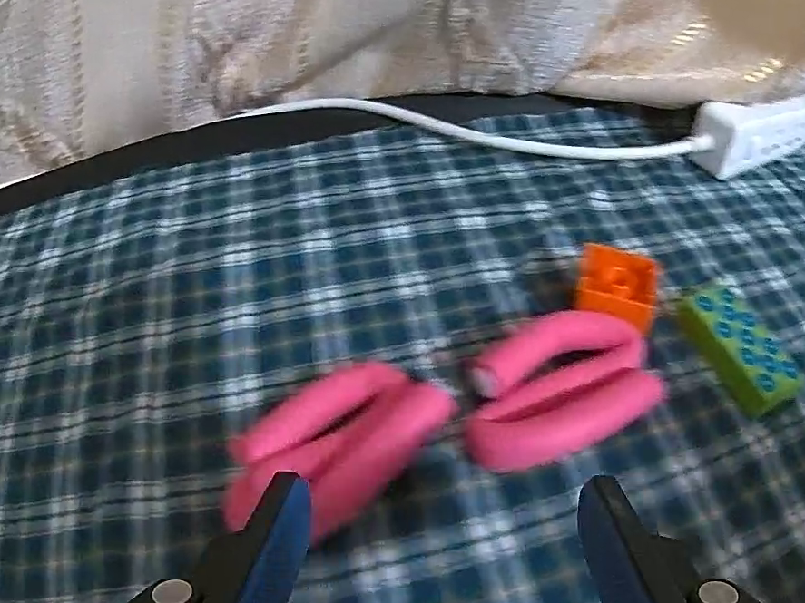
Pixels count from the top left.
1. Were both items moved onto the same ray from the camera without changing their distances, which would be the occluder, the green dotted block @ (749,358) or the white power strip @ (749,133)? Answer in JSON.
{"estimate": "the green dotted block"}
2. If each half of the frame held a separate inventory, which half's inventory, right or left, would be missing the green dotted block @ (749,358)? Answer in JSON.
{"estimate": "left"}
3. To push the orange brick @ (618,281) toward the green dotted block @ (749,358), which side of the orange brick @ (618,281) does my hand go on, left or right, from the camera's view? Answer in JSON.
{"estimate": "left"}
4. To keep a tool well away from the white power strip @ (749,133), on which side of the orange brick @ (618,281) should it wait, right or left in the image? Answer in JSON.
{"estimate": "left"}
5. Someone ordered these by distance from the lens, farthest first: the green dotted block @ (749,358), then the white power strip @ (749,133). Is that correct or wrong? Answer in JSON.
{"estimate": "wrong"}
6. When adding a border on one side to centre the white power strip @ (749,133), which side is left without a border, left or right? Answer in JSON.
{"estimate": "left"}
